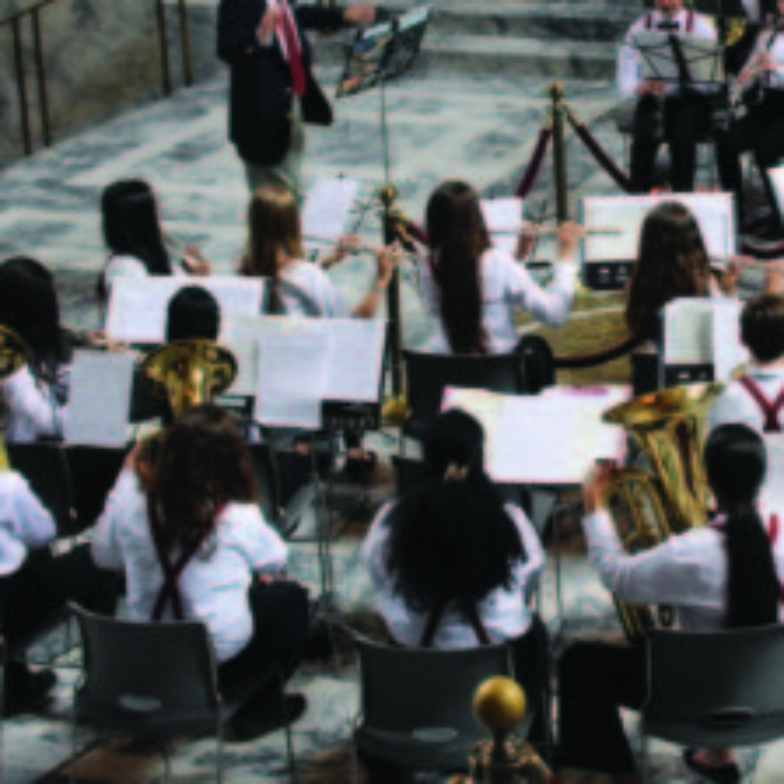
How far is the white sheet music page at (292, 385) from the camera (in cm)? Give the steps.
Edge pixels: (293, 326), (293, 429)
Physical size ~ 30.4 cm
Size in the image = 429 - 326 = 103 px
Focal length ~ 2470 px
Depth = focal length * physical size / size in the image = 2470 * 30.4 / 103 = 729.0 cm
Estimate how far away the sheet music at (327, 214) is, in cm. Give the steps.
Edge pixels: (328, 175), (328, 245)
Physical size ~ 24.4 cm
Size in the image = 245 - 175 = 70 px
Depth = focal length * physical size / size in the image = 2470 * 24.4 / 70 = 861.0 cm
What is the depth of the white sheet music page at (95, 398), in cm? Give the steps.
Edge pixels: (99, 350), (99, 448)
Physical size ~ 28.8 cm
Size in the image = 448 - 350 = 98 px
Depth = focal length * physical size / size in the image = 2470 * 28.8 / 98 = 725.9 cm
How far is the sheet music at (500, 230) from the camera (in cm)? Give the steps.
Edge pixels: (516, 196), (516, 258)
Physical size ~ 21.2 cm
Size in the image = 258 - 196 = 62 px
Depth = focal length * physical size / size in the image = 2470 * 21.2 / 62 = 844.6 cm
